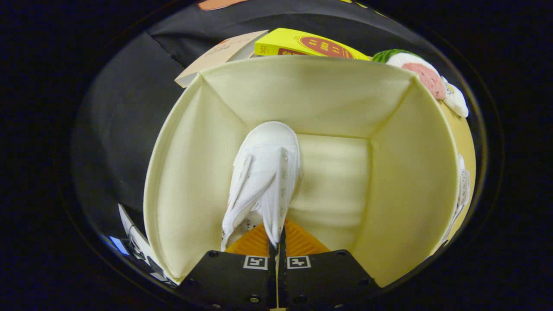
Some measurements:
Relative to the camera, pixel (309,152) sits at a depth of 0.207 m.
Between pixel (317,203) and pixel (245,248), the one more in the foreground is pixel (245,248).
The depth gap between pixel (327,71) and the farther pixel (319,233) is 0.076 m.
